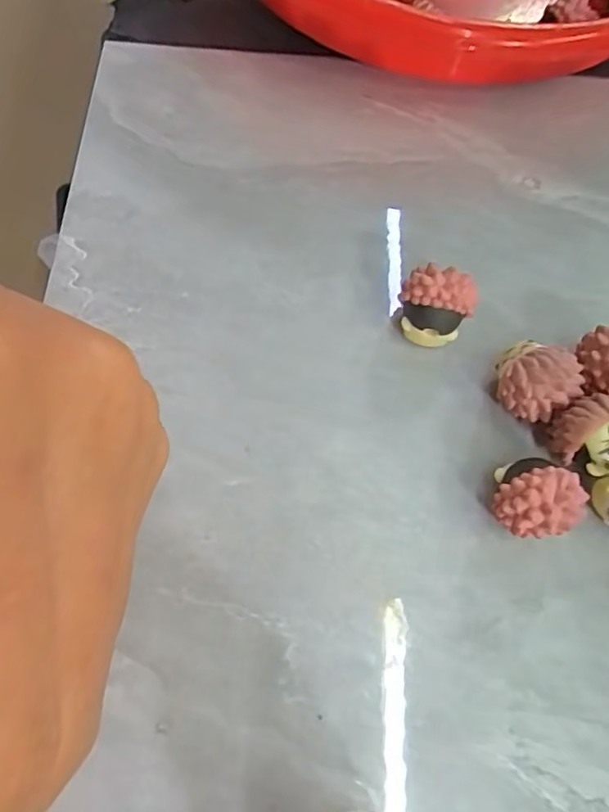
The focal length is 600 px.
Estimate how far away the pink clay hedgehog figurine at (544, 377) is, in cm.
15.3
